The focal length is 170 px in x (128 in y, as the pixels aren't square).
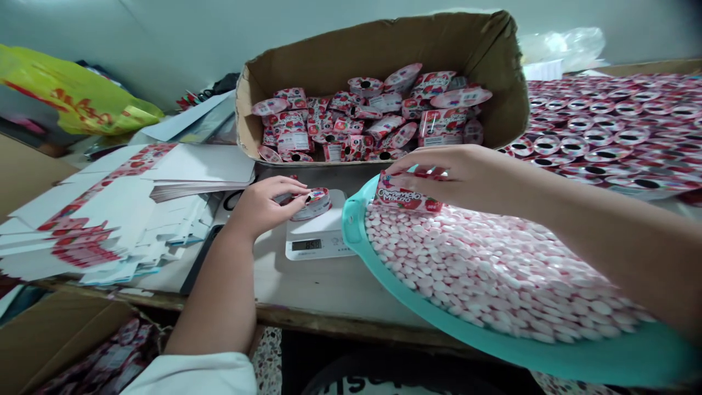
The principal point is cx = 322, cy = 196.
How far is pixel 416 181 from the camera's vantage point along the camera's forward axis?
0.183 m

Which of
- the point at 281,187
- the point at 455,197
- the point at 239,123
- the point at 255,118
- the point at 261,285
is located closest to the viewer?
the point at 455,197

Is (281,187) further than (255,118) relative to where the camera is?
No

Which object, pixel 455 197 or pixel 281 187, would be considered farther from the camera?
pixel 281 187

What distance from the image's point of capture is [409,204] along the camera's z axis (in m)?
0.227

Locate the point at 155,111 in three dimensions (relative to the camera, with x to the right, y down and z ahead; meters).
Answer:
(-0.831, -0.562, 0.862)

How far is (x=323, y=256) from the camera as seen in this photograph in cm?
29.2

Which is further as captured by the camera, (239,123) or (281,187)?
(239,123)

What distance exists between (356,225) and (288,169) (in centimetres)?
34.7

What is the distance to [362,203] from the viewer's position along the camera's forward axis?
259 millimetres

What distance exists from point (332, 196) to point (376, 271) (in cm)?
21.1

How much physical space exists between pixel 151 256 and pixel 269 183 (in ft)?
0.940

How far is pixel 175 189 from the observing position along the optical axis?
372 mm

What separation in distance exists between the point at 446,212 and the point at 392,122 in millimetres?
272

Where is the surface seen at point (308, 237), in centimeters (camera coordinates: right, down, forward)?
(-2.5, 10.1, 32.0)

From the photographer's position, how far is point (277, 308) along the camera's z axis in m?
0.259

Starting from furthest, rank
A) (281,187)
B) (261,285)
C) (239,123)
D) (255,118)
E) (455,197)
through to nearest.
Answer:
(255,118), (239,123), (261,285), (281,187), (455,197)

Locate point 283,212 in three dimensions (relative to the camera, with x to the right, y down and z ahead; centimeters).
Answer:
(-5.3, 3.0, 23.7)

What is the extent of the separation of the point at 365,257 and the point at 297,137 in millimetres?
397

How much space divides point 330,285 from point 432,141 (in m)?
0.422

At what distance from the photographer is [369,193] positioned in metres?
0.274

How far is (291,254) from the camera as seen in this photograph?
0.303 meters

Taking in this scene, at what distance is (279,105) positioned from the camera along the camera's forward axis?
0.396 metres
